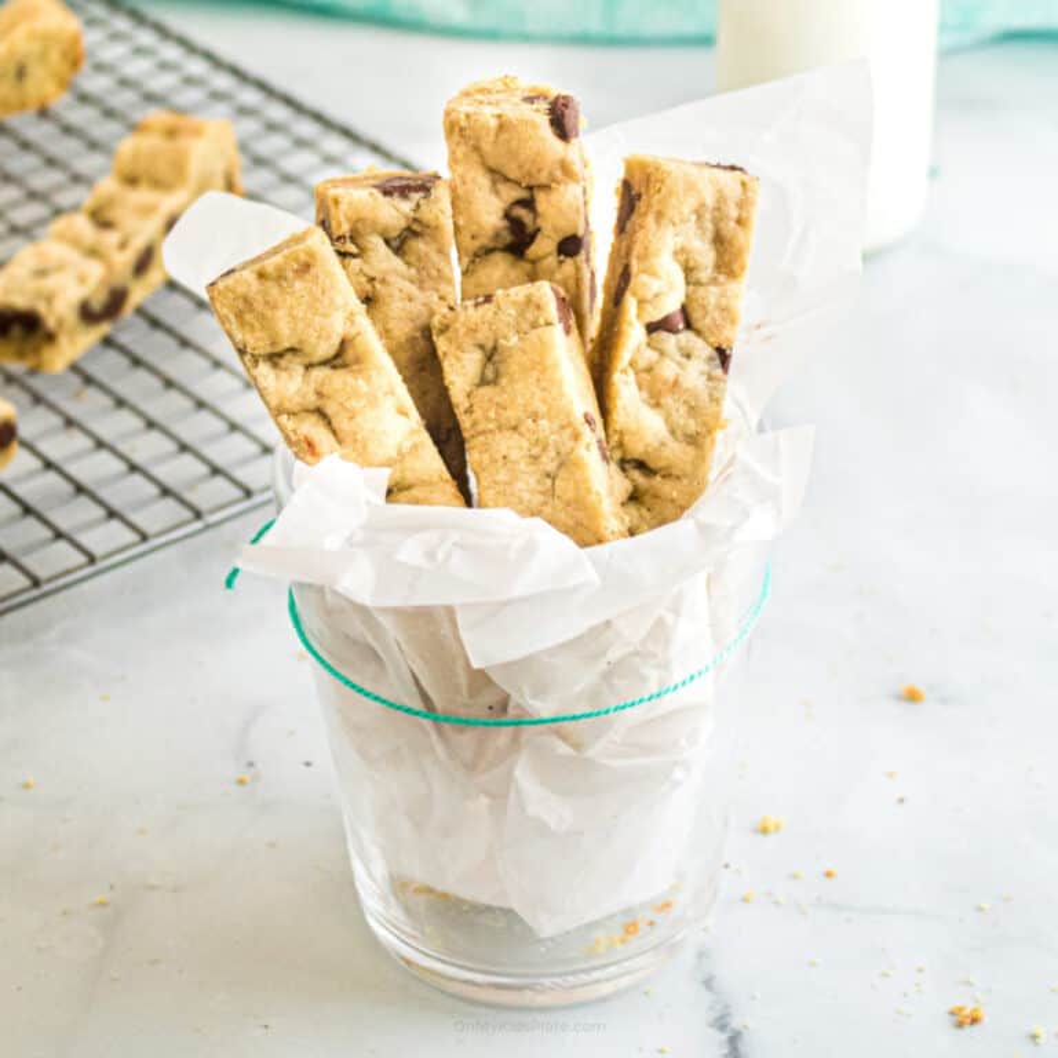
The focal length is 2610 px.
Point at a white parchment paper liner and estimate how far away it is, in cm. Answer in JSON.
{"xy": [558, 594], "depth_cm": 43.6}
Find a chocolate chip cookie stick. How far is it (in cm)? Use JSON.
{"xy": [671, 327], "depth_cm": 46.4}
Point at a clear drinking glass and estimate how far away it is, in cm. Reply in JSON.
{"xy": [517, 805], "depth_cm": 46.8}
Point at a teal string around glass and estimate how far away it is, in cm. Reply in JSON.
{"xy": [510, 721], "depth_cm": 45.5}
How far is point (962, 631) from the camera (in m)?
0.58
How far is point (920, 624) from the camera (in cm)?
58.6
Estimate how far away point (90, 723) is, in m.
0.57
